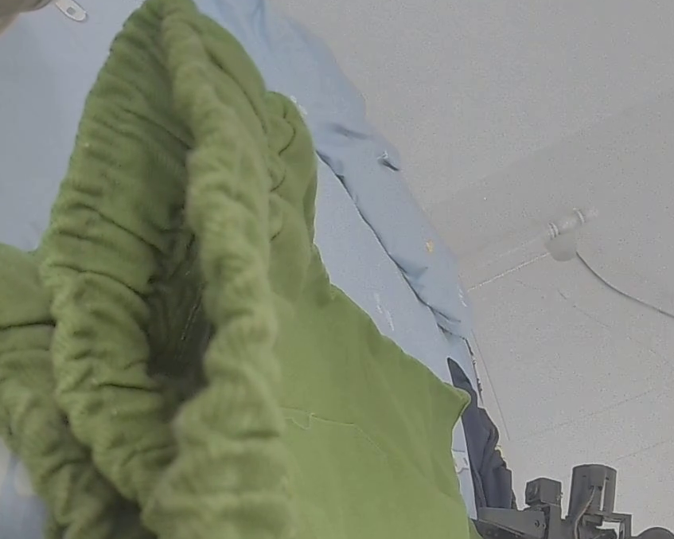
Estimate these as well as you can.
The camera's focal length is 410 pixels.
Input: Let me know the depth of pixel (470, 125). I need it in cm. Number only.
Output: 171.8
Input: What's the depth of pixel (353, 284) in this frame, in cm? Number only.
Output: 40.7
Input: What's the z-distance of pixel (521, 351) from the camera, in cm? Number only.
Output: 117.1
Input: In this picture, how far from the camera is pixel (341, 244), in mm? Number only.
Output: 440
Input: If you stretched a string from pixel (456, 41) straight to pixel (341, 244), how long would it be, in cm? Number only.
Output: 141.3
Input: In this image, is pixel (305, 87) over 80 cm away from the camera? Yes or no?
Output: No
